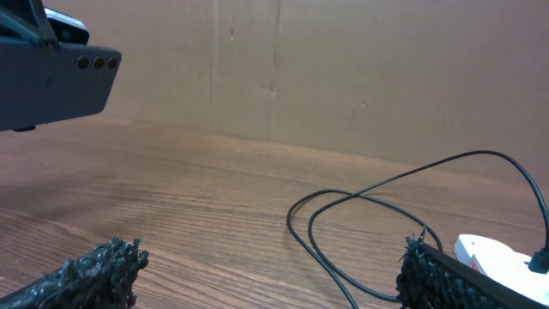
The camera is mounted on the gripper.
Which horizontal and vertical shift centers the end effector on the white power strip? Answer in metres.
0.218 right / 0.143 down
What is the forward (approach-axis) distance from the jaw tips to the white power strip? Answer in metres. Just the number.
0.140
